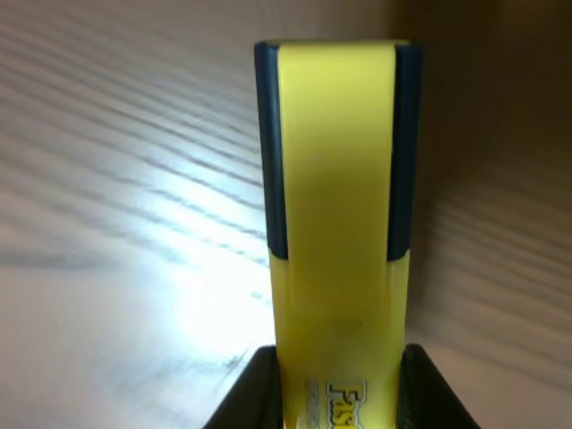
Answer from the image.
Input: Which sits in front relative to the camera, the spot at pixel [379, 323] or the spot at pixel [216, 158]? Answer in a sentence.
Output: The spot at pixel [379, 323] is the nearer one.
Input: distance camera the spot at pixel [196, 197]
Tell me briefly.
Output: Close to 5.5 inches.
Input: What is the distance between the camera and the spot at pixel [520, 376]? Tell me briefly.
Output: Roughly 5.7 inches.
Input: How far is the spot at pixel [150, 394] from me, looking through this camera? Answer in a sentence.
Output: The camera is 6.6 inches from the spot at pixel [150, 394].
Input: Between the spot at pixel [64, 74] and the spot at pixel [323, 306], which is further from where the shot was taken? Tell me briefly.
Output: The spot at pixel [64, 74].
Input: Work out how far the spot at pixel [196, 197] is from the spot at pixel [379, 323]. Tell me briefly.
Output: Somewhere around 3.3 inches.
